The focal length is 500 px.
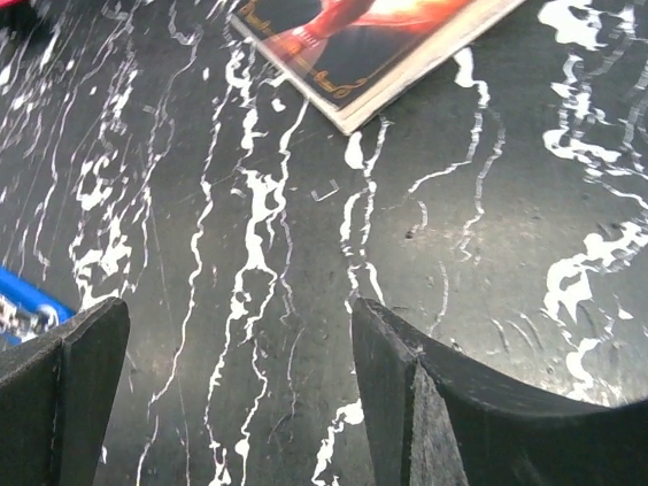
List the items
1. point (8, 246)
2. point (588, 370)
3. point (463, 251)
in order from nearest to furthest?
point (588, 370) → point (463, 251) → point (8, 246)

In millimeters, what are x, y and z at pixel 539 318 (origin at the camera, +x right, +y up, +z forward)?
(91, -32, 223)

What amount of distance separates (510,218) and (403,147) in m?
0.07

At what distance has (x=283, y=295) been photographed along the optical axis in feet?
0.85

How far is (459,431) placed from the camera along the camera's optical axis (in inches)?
2.91

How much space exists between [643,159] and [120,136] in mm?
308

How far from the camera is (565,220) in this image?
23.8cm

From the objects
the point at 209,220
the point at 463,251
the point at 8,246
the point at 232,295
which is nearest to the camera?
the point at 463,251

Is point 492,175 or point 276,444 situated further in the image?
point 492,175

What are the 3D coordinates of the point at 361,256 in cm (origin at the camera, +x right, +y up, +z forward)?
(1.8, -0.7, 25.7)

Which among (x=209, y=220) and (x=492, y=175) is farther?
(x=209, y=220)

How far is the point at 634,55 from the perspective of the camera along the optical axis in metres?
0.26

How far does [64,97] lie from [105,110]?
0.174 feet

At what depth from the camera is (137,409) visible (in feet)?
0.84

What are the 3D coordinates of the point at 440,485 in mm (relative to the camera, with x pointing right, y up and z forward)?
(18, -39, 82)

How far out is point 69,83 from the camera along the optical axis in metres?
0.39

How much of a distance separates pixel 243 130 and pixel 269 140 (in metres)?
0.02

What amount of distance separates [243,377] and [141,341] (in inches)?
2.65

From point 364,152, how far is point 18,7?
0.41m

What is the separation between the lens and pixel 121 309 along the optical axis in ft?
0.47

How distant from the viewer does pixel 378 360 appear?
12.0cm

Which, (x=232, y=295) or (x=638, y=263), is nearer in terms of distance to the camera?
(x=638, y=263)

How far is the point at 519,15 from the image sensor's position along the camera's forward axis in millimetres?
289
